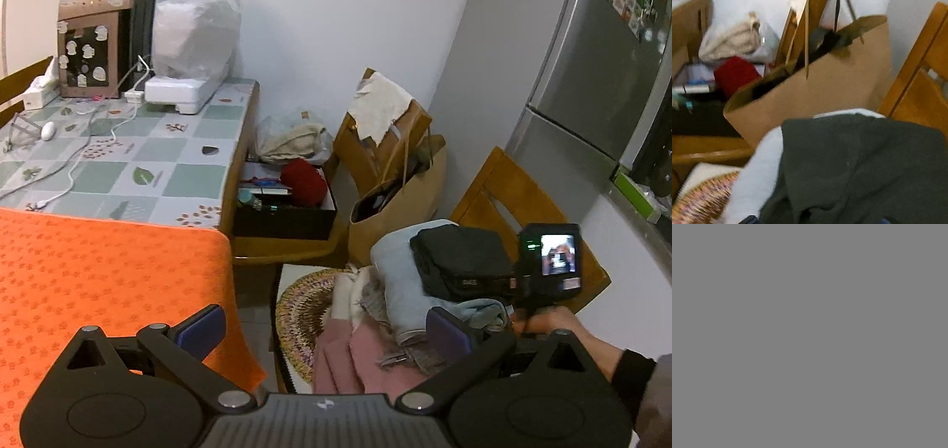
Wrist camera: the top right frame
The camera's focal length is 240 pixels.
[request] Checking: how far is the spot at (x=681, y=172) from the dark grey folded garment at (x=857, y=169)?
[reply] Best guess: 621 mm.
[request] Is the dark grey folded garment at (x=857, y=169) or the spot at (x=819, y=87) the nearer one?
[reply] Looks like the dark grey folded garment at (x=857, y=169).
[request] How far does the spot at (x=800, y=79) lie from the point of view of this shot?
[reply] That's 417 mm.
[request] What's the camera's distance to the spot at (x=821, y=50)?
[reply] 441 mm, roughly.
[request] Which of these is closer to the viewer: the spot at (x=807, y=203) or the spot at (x=823, y=43)?
[reply] The spot at (x=807, y=203), I think.
